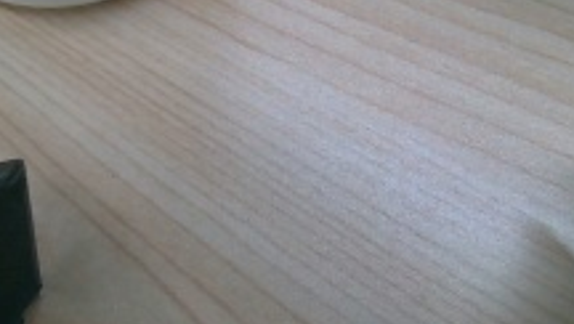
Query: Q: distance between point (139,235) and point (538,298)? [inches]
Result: Around 2.7 inches, point to point.
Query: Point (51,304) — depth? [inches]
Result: The depth is 3.8 inches.
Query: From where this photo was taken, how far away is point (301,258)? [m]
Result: Close to 0.101 meters.
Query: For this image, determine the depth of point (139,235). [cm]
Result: Roughly 10.1 centimeters from the viewpoint.
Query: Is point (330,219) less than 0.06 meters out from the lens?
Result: no
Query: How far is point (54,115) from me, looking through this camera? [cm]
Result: The camera is 11.1 centimeters from point (54,115).
